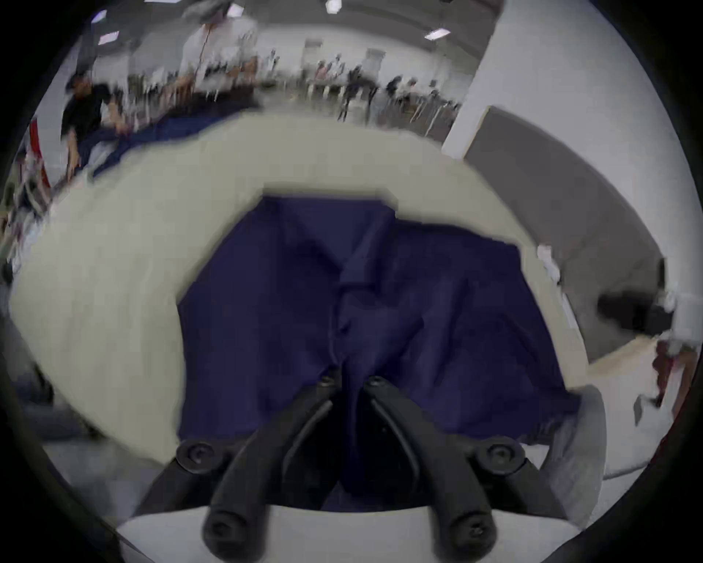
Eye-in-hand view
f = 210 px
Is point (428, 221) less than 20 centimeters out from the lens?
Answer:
no
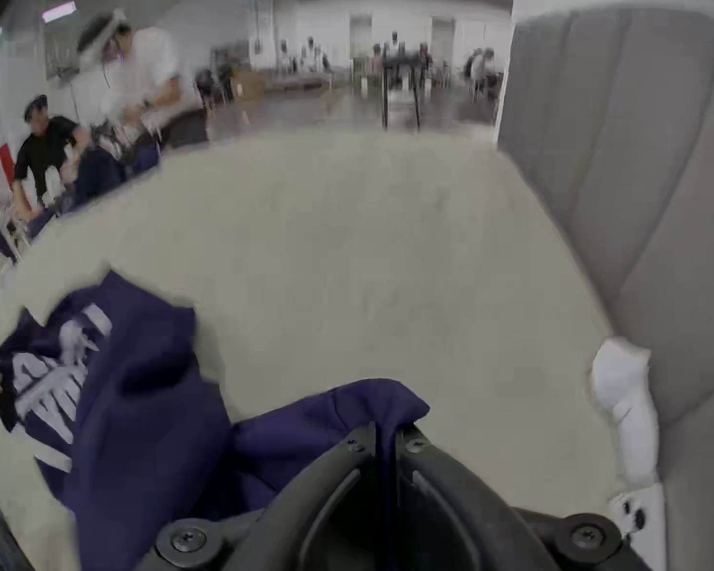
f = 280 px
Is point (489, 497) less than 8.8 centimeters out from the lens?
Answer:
yes
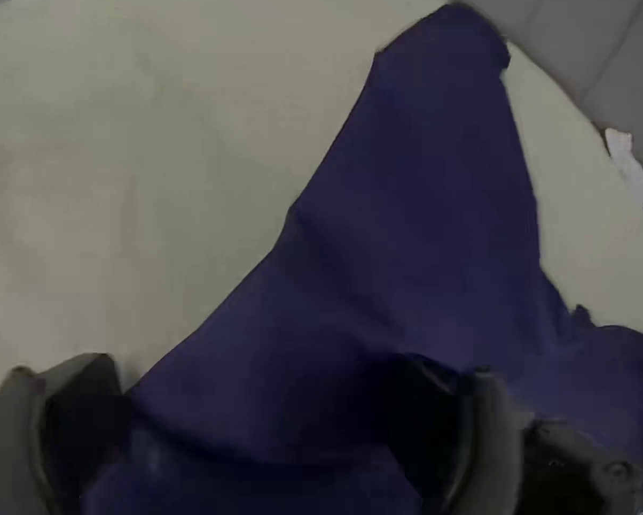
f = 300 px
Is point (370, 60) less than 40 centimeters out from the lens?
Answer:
yes
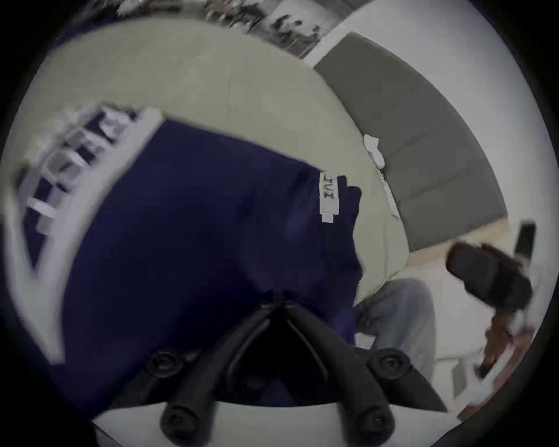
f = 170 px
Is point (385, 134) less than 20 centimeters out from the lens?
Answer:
no
